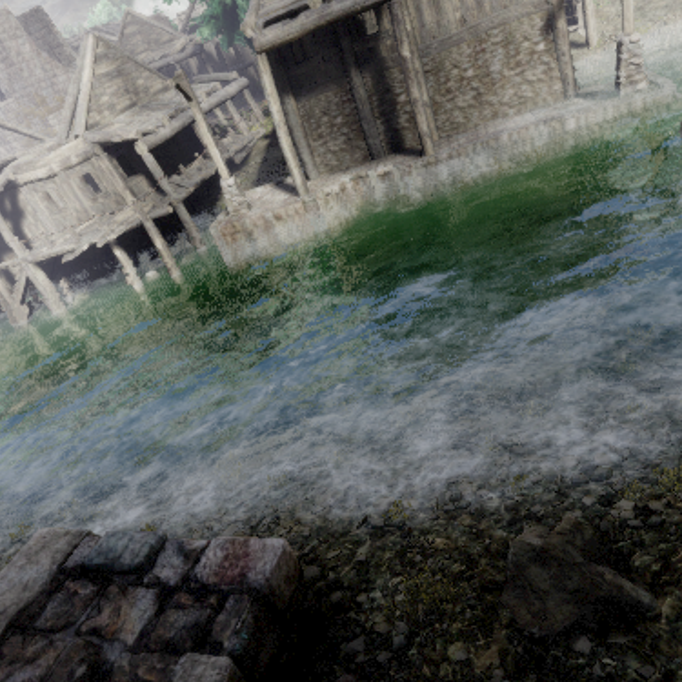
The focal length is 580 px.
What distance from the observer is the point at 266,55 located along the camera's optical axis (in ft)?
72.7

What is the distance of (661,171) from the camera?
15.6 meters

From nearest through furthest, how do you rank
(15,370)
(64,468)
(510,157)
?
(64,468)
(510,157)
(15,370)

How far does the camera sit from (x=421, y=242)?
1797cm

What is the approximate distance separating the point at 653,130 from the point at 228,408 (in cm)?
1511

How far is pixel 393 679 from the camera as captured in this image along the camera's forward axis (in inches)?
185

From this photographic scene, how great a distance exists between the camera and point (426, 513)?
6939mm

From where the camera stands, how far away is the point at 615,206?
14.9 meters

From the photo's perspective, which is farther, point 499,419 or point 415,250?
point 415,250

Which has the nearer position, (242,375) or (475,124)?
(242,375)

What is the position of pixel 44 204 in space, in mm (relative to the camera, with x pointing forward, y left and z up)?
(28480, 13259, 5878)

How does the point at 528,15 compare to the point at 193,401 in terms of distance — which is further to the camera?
the point at 528,15

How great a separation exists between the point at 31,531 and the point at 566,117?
1870cm

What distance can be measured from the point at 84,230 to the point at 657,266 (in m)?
23.9

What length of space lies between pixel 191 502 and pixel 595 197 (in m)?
13.0

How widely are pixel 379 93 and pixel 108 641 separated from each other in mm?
21094

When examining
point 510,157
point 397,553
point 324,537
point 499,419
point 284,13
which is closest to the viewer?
point 397,553

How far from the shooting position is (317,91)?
22628 mm

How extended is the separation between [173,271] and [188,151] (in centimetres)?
969

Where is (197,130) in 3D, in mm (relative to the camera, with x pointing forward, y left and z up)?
(29433, 6550, 9536)

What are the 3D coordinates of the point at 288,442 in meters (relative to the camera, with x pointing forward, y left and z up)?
(10.51, 0.93, -1.90)

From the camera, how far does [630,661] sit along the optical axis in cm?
405

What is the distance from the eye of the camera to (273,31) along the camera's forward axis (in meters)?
19.9
